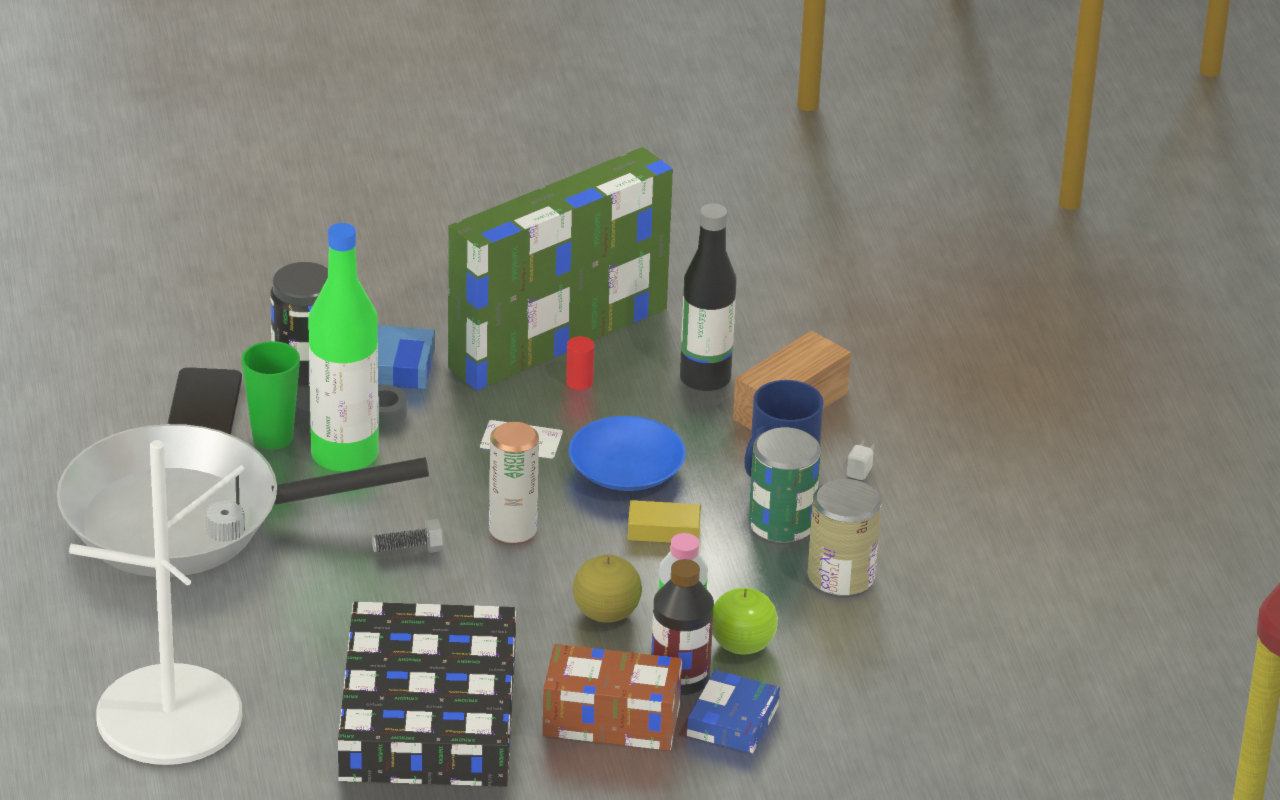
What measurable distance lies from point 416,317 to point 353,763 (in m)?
0.82

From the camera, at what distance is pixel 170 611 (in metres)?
4.26

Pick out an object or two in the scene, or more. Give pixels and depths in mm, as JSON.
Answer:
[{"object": "can", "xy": [513, 482], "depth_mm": 4541}, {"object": "box", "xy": [733, 711], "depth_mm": 4342}]

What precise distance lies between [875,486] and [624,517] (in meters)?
0.29

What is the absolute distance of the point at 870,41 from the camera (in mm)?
5462

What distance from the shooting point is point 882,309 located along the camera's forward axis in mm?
4977

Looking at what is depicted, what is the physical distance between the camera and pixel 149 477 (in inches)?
183.65

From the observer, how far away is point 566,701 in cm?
430.9

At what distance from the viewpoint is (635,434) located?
4742 millimetres

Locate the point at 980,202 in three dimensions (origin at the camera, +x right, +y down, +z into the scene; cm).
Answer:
(42.1, -24.4, 516.7)

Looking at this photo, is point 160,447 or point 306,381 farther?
point 306,381

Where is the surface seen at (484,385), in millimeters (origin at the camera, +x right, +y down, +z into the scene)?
(-179, -17, 4824)

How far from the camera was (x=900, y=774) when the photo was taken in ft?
14.15

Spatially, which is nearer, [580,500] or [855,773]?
[855,773]

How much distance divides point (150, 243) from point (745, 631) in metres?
1.03

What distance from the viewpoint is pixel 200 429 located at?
4673 mm

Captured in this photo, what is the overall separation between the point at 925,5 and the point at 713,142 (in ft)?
1.47
